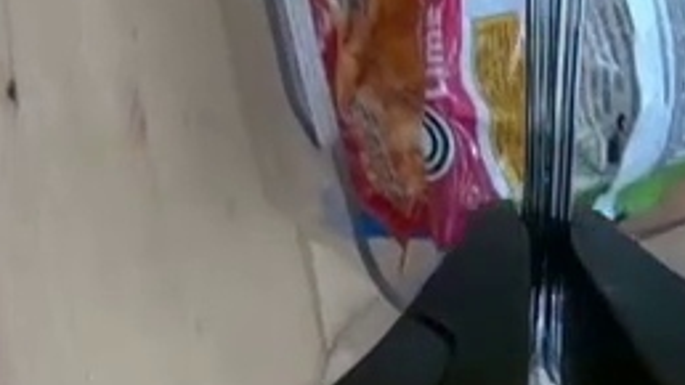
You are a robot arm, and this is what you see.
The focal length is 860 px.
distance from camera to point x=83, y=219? 26.1 centimetres.
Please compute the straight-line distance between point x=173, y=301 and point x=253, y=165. 4.6 centimetres.
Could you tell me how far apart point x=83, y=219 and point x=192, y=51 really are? 5.8 centimetres.
